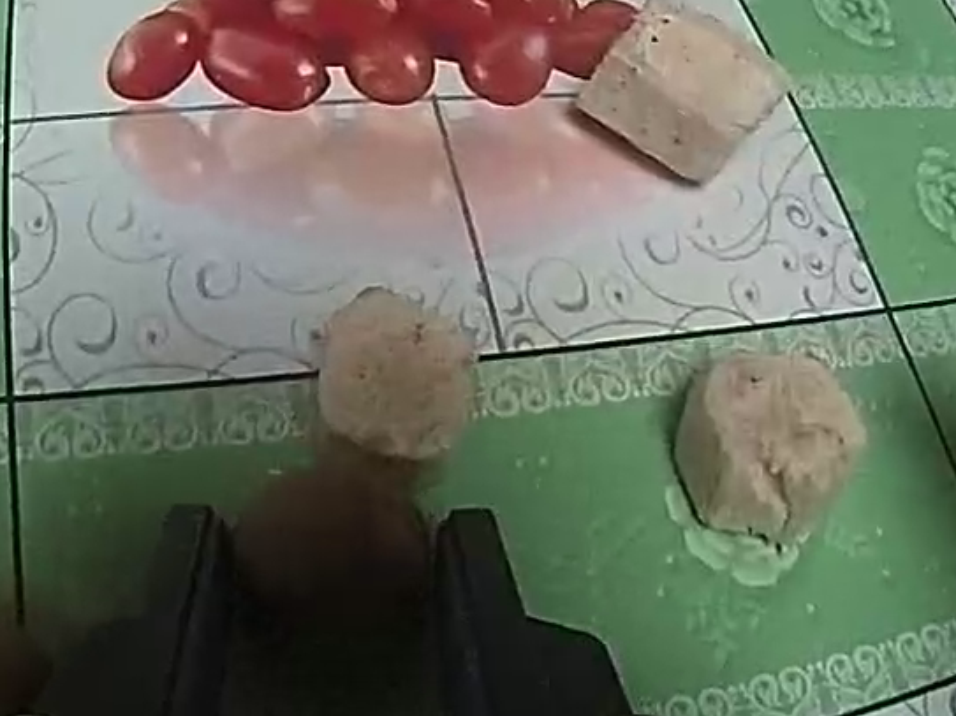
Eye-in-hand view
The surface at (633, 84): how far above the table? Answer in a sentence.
Measured up from the table, the surface at (633, 84) is at 16 millimeters.
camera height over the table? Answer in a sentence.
The lens's height over the table is 128 millimeters.
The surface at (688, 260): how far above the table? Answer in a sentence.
Measured up from the table, the surface at (688, 260) is at 0 millimeters.
